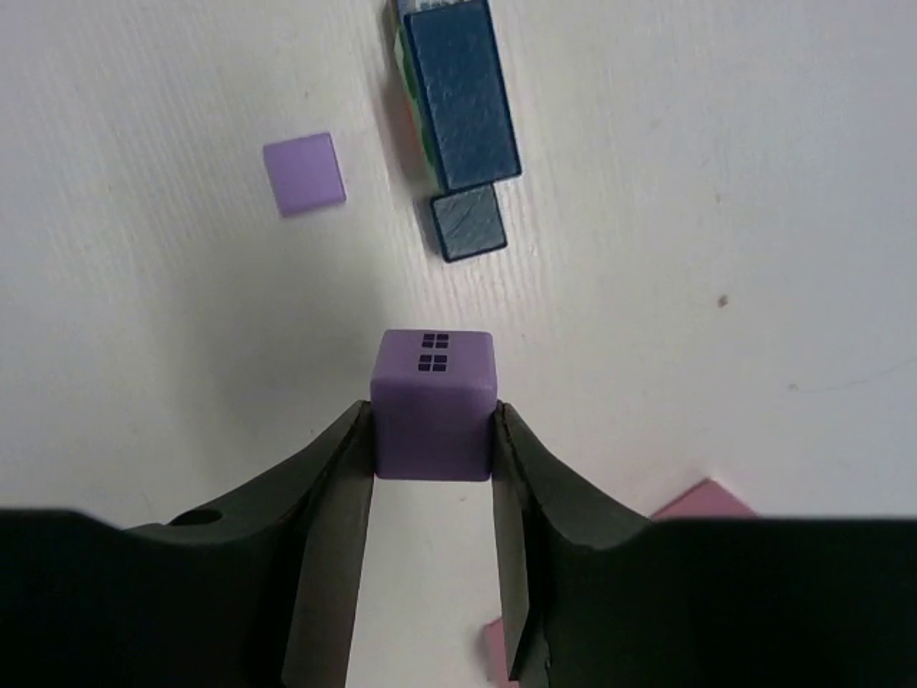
Printed on a clear overhead transparency and flipped over, which side of the lilac cube seen at [304, 174] would the long block seen at [459, 93] show up on, left or right?
=> left
With one ping from a sonar on the camera, would it pick up the echo off the small cube seen at [469, 225] before the one off the purple cube seen at [433, 402]?
=> no
Should a gripper that must stay clear of the long block seen at [459, 93] avoid moving right from the lilac cube seen at [304, 174], as seen by the camera?
=> yes
